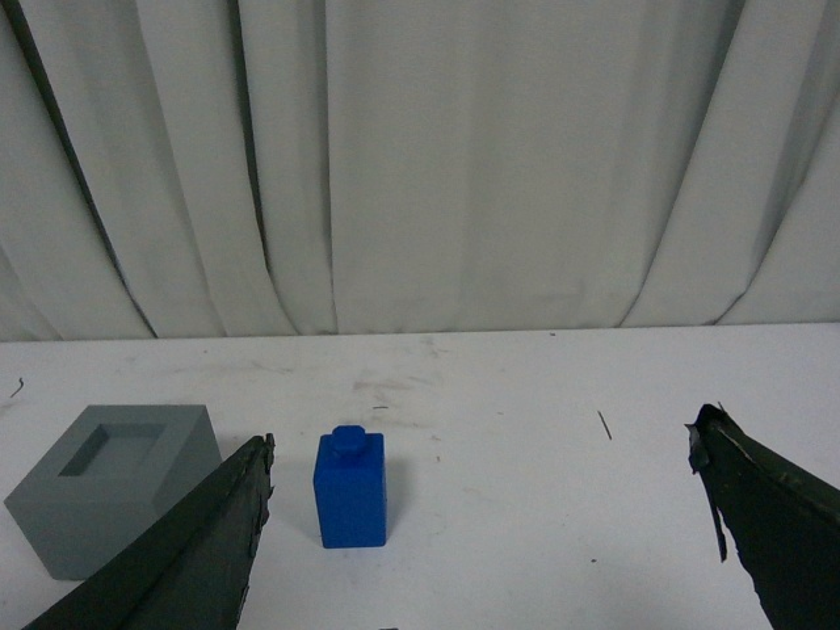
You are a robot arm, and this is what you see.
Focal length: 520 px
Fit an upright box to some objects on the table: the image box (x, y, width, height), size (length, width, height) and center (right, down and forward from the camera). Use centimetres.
blue block: [314, 425, 73, 124]; [4.6, 3.1, 8.9]; [-4.5, 12.2, 35.8] cm

